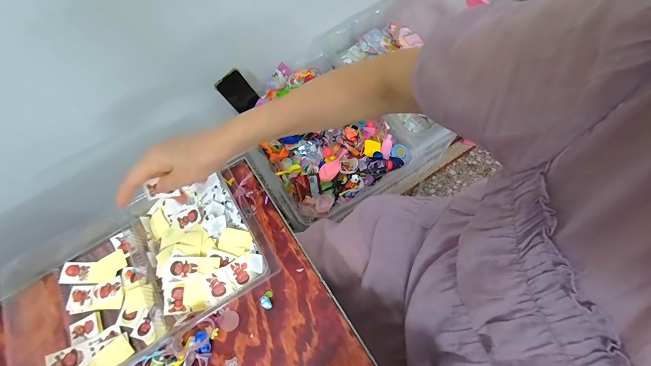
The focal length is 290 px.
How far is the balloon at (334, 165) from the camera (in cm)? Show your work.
Edges: (318, 176), (347, 152)
True span ~ 9.3 cm
Span in the image = sqrt((347 - 318)**2 + (176 - 152)**2) = 38 px
Depth = focal length * true span / span in the image = 290 * 9.3 / 38 = 71.0 cm
